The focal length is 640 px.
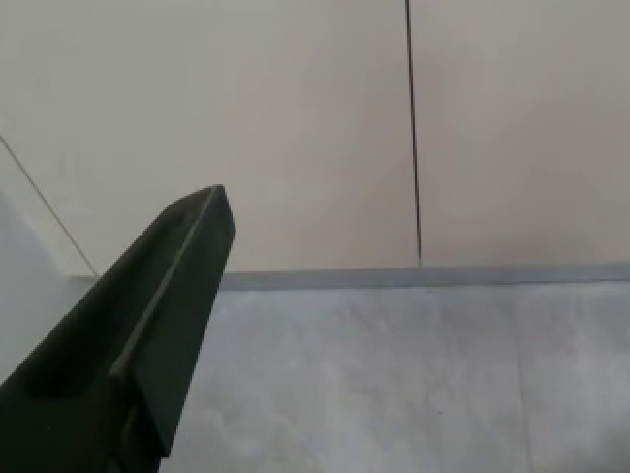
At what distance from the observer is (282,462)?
72.0cm

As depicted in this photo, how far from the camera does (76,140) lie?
0.63 m

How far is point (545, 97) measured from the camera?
525 millimetres

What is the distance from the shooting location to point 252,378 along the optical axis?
793 mm

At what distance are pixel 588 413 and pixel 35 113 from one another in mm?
652

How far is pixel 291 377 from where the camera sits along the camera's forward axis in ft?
2.58

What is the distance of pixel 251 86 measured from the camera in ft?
1.82

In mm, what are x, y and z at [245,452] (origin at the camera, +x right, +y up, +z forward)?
(-76, -245, 735)

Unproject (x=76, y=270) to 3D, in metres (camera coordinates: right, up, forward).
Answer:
(-0.276, -0.040, 0.796)

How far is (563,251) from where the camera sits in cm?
68.4

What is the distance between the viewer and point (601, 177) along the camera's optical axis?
23.27 inches

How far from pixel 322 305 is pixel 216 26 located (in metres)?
0.43

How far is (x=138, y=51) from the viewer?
0.54 meters

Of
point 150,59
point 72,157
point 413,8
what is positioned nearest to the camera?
point 413,8

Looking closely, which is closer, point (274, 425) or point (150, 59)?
point (150, 59)

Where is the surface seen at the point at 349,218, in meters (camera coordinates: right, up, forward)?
(0.038, 0.020, 0.674)

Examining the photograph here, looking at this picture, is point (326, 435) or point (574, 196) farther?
point (326, 435)

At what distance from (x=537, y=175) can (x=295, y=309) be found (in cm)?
38.5

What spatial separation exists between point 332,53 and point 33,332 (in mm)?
477

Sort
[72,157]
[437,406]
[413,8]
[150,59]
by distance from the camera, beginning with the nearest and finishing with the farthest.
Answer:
[413,8] < [150,59] < [72,157] < [437,406]

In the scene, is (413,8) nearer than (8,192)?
Yes

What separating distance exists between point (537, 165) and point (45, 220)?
0.52m

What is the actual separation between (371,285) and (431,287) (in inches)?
3.21
